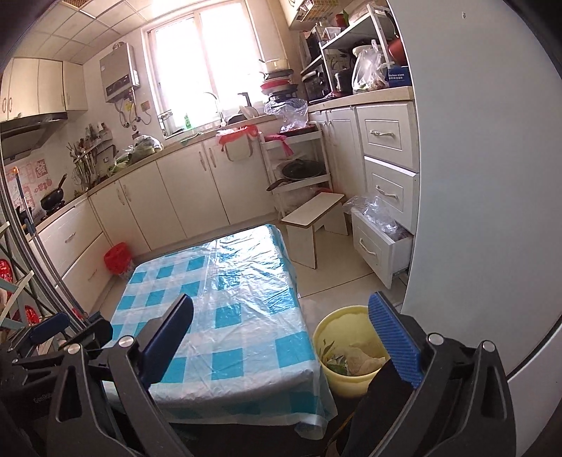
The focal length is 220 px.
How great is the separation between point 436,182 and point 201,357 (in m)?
0.533

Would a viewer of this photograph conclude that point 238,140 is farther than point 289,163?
No

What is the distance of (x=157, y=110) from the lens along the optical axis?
5.037 feet

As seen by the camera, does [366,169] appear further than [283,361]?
Yes

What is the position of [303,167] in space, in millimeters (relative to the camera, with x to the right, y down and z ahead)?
(143, -437, 1335)

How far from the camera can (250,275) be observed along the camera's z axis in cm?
49.3

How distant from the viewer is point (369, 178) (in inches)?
33.52

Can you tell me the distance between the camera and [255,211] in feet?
5.233

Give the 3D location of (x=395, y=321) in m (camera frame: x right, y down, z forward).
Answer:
(0.051, 0.038, 0.082)

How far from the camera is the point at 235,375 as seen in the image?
0.274 m

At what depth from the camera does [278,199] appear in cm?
138.0

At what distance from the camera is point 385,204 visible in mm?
774

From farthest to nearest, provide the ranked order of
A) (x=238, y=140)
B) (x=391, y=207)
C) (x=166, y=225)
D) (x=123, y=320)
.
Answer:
(x=166, y=225), (x=238, y=140), (x=391, y=207), (x=123, y=320)

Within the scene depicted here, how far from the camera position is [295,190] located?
1.324 metres

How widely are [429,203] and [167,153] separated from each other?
1.513 m

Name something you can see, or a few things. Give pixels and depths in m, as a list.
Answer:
- yellow bin (337, 379): 0.389 m

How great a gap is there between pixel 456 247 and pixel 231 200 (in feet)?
4.676

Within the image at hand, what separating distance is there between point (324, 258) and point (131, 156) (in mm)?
1535
